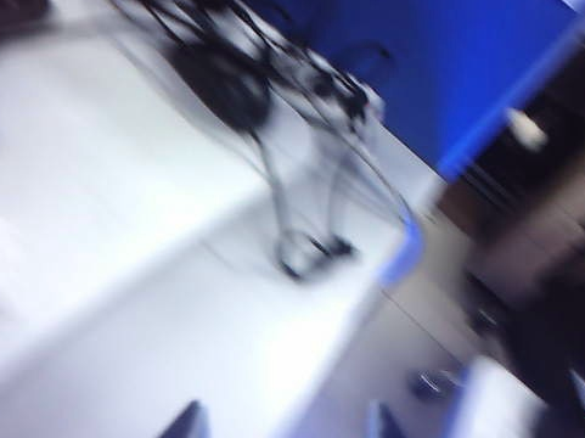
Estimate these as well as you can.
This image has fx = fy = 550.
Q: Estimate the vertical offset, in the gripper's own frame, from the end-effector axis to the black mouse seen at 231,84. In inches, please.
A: 2.6 in down
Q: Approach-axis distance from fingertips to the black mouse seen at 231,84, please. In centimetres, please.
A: ~36.7 cm
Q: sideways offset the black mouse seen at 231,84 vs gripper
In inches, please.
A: 3.3 in left
